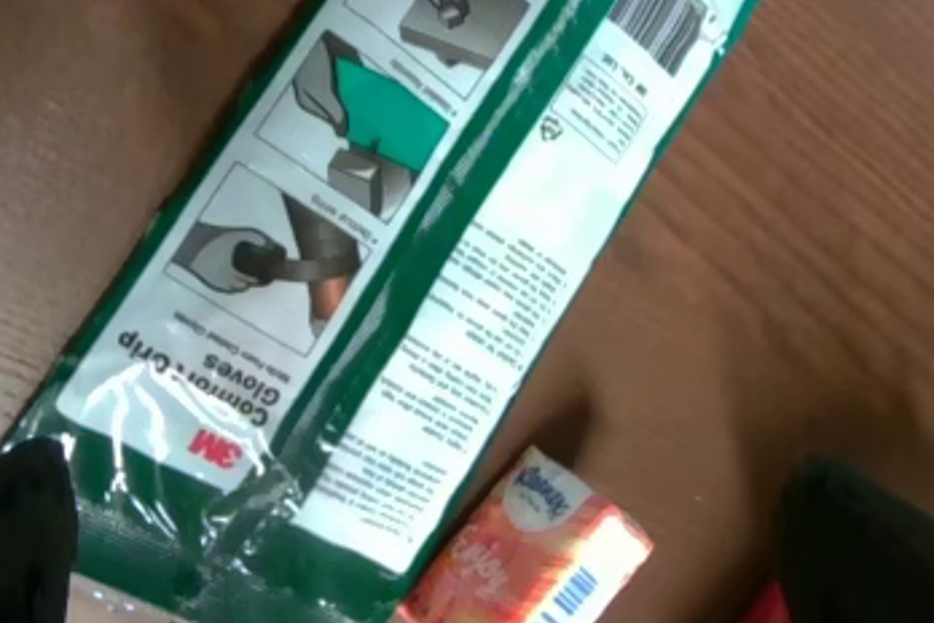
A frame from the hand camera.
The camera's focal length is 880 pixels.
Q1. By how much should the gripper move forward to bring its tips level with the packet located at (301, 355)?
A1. I'd say 14.7 centimetres.

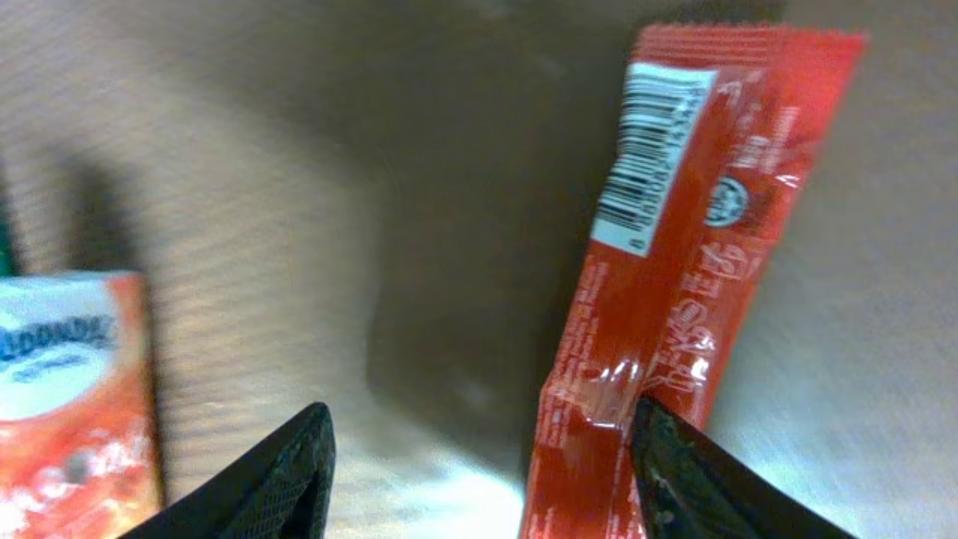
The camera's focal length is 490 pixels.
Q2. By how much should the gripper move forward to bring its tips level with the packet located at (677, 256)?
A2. I'd say 0.8 centimetres.

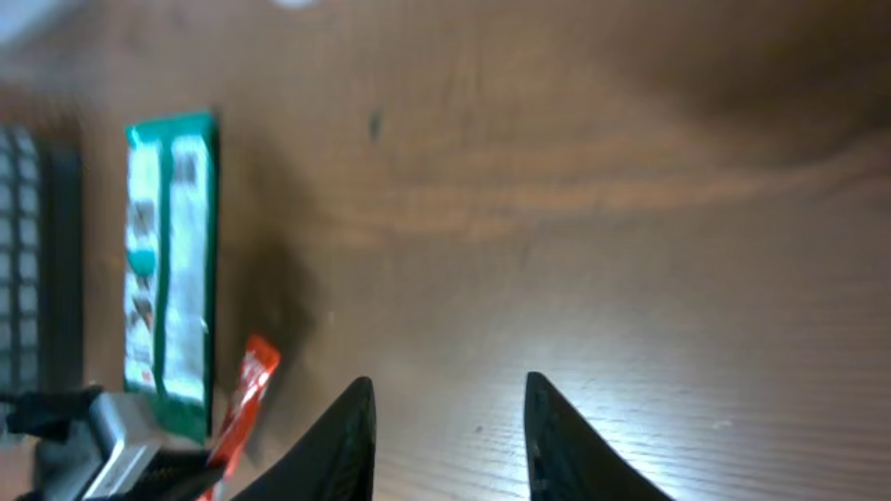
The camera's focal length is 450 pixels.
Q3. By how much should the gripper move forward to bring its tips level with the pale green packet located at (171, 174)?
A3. I'd say 33.9 centimetres.

